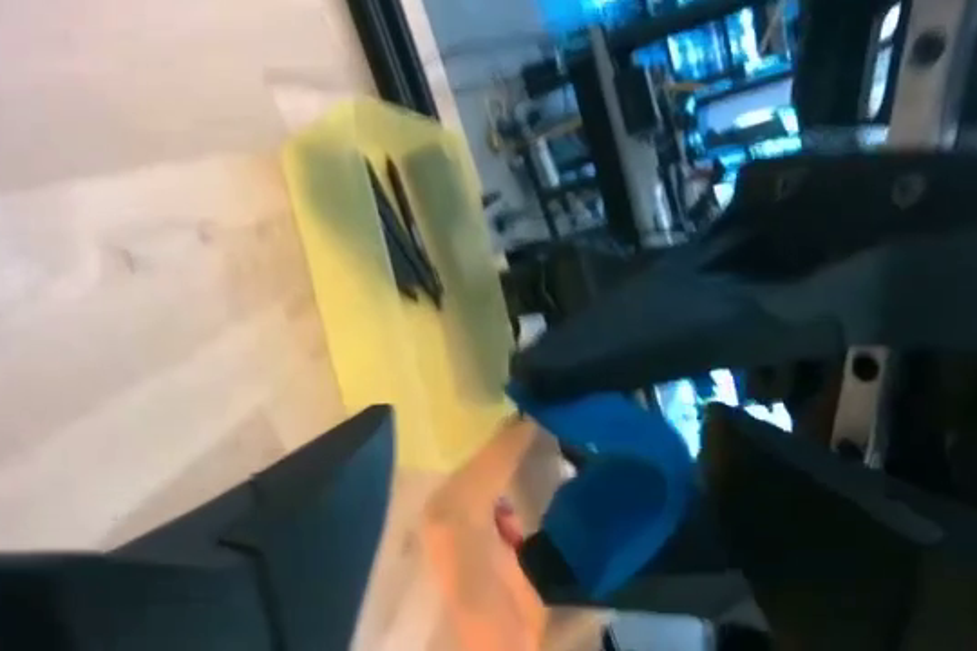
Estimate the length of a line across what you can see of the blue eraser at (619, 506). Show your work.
Actual size ≈ 3.1 cm
Edges: (610, 393), (625, 582)
Size in the image = √((625 − 610)² + (582 − 393)²) = 190 px
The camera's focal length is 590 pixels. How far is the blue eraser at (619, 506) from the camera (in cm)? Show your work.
Depth = focal length × actual size ÷ size in the image = 590 × 3.1 ÷ 190 = 9.6 cm
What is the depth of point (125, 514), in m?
0.259
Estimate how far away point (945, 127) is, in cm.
11.0
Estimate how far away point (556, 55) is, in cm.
100.3
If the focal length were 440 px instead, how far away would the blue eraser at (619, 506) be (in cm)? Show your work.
Depth = focal length × actual size ÷ size in the image = 440 × 3.1 ÷ 190 = 7.2 cm
